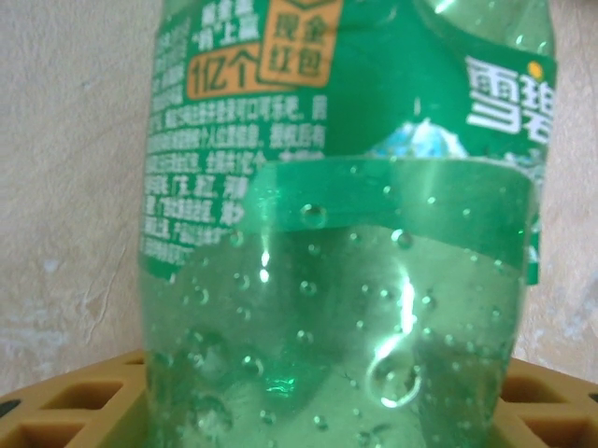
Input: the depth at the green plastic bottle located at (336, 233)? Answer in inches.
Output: 2.1
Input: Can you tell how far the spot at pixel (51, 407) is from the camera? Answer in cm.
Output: 6.5
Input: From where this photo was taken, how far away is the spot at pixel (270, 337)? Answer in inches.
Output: 2.1
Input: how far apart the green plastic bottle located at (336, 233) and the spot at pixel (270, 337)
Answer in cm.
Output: 1.8
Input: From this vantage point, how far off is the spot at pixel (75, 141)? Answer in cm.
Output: 8.3
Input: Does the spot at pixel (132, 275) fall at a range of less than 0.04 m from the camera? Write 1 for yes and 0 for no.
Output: 0
